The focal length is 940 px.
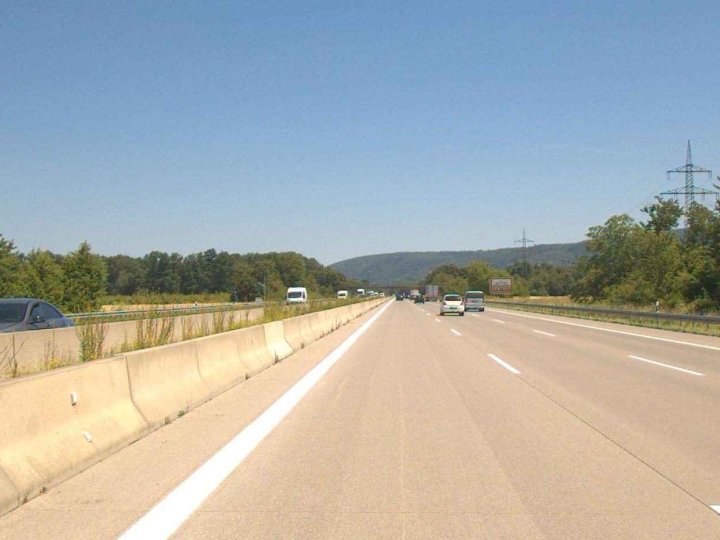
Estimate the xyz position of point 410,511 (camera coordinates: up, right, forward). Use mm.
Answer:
(-1633, 356, 6593)

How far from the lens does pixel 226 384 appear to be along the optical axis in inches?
584

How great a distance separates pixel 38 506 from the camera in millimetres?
6829

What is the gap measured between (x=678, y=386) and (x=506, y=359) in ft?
21.7

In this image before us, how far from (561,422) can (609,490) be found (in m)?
3.89

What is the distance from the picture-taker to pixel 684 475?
306 inches

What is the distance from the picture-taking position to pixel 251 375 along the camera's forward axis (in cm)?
1706

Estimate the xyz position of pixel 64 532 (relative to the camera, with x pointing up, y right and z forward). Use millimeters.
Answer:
(-1578, -1854, 6013)

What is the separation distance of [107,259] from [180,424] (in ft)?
240

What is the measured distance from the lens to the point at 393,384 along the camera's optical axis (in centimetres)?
1582

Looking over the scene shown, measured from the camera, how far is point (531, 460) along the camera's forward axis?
8.58 metres

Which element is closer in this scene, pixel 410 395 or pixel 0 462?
pixel 0 462

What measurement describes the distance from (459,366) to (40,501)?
1340 centimetres

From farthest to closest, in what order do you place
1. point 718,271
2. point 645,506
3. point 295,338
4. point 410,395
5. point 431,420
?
point 718,271 > point 295,338 > point 410,395 > point 431,420 > point 645,506

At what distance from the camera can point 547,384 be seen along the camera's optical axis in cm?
1587

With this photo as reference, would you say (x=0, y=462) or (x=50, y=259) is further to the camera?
(x=50, y=259)

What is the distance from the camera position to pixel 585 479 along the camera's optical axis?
774 centimetres

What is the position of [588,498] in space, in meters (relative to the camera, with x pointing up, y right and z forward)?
(-1.65, 1.73, 6.97)

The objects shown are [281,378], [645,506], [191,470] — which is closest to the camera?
[645,506]

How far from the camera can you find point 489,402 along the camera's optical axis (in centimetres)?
1323

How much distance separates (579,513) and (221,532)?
2.49 m

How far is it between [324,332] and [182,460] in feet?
82.9

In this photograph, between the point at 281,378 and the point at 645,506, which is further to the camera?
the point at 281,378
